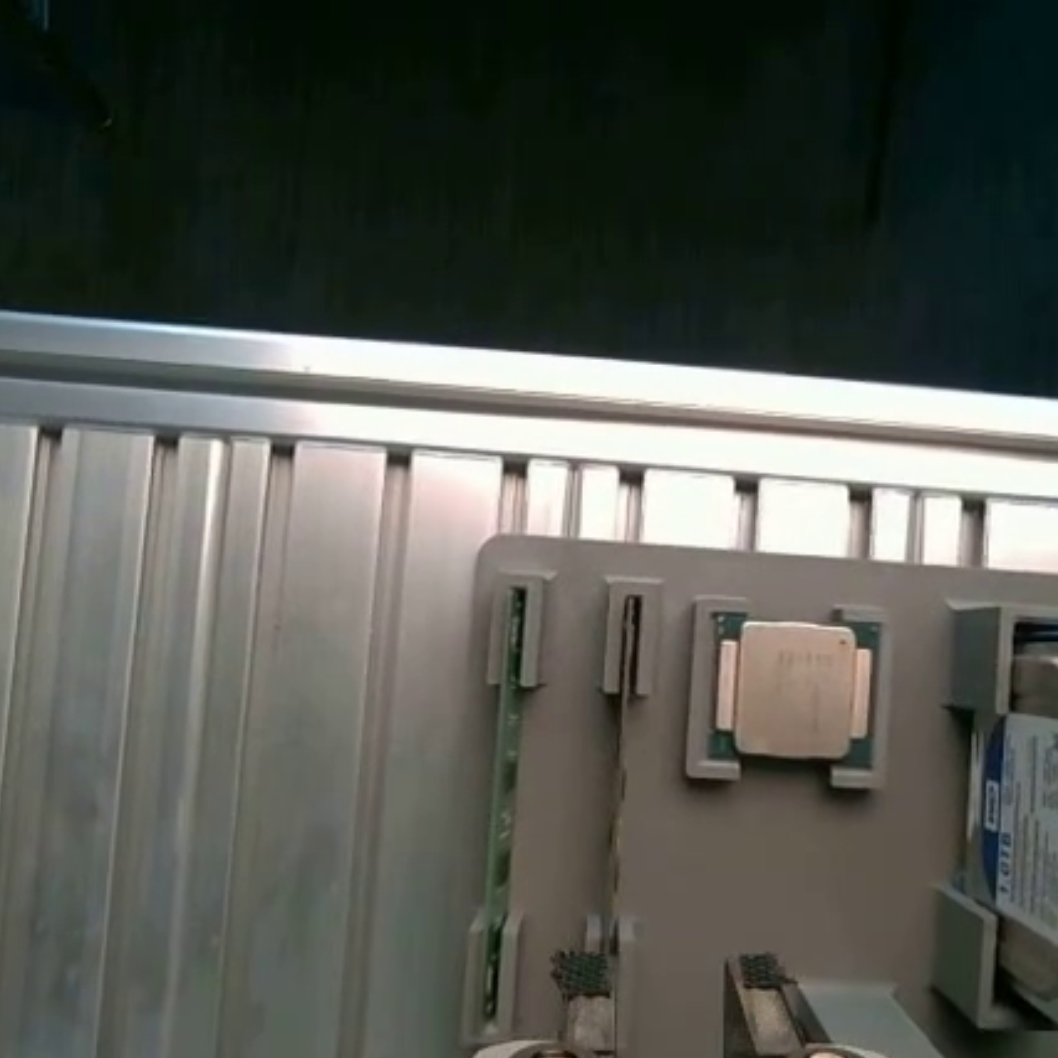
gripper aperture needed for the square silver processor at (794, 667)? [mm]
37
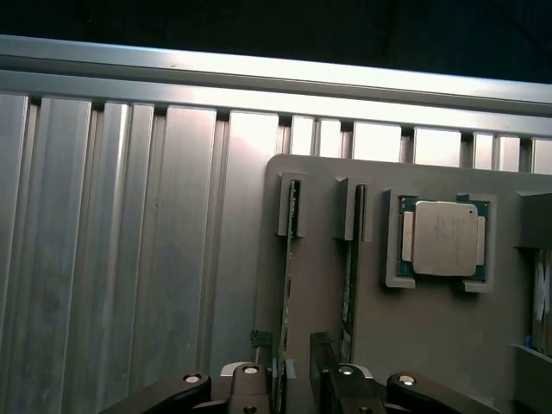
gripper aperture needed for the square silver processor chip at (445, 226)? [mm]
37
